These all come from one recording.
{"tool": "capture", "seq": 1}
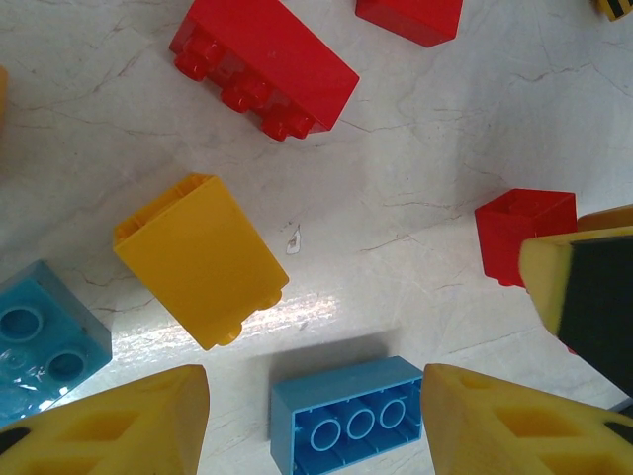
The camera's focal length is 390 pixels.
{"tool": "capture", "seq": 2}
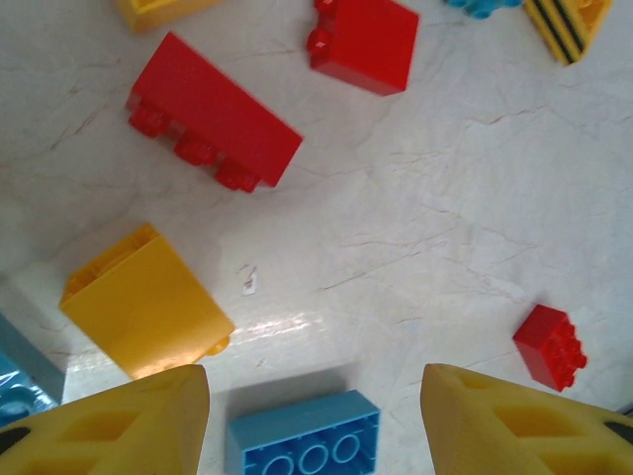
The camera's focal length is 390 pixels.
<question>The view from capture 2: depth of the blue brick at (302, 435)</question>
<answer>Close to 15.2 centimetres.</answer>
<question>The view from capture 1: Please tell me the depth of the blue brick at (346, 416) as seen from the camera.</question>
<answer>Roughly 15.0 centimetres from the viewpoint.</answer>
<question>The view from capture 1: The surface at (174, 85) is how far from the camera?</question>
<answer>Looks like 12.2 centimetres.</answer>
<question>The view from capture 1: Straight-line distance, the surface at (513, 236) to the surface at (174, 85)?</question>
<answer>My estimate is 15.7 centimetres.</answer>
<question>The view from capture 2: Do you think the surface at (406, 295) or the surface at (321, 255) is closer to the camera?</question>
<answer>The surface at (321, 255), by the look of it.</answer>
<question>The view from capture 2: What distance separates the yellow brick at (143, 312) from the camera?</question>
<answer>Close to 10.8 centimetres.</answer>
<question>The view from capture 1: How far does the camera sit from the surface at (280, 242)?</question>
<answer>It's 14.8 centimetres away.</answer>
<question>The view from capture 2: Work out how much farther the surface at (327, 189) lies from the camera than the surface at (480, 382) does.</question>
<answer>Something like 8.9 centimetres.</answer>
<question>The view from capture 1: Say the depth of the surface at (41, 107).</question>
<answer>Close to 10.7 centimetres.</answer>
